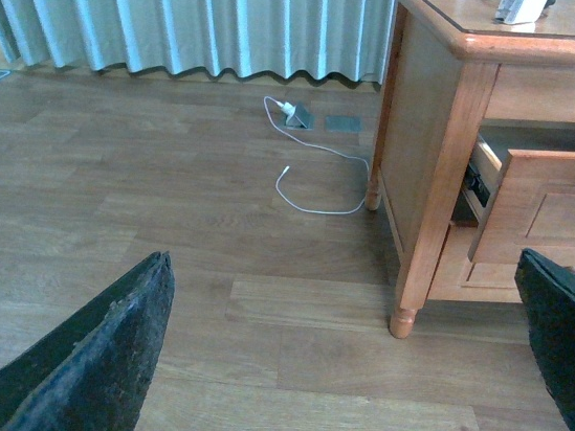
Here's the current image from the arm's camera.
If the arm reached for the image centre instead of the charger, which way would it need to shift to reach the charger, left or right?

Right.

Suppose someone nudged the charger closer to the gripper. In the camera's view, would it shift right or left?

Left.

